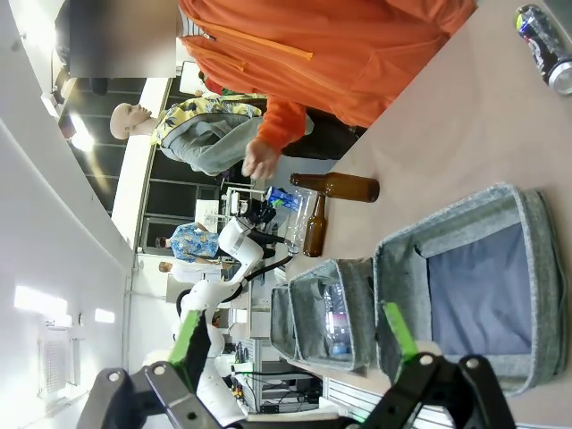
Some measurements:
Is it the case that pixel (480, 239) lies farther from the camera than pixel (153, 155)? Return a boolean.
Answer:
False
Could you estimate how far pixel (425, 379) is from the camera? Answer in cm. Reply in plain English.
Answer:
It's 9 cm away.
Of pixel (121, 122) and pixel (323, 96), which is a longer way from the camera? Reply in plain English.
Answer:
Looks like pixel (121, 122).
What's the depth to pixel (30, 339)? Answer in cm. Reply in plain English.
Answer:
I'd estimate 190 cm.
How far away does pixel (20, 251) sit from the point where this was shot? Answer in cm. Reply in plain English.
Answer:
Its depth is about 188 cm.
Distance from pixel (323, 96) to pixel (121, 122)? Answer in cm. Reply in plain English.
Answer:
102 cm
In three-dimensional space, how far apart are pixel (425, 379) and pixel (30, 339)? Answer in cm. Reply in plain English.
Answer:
roughly 293 cm
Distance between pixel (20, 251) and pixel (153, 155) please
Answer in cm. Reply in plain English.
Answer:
Close to 433 cm.
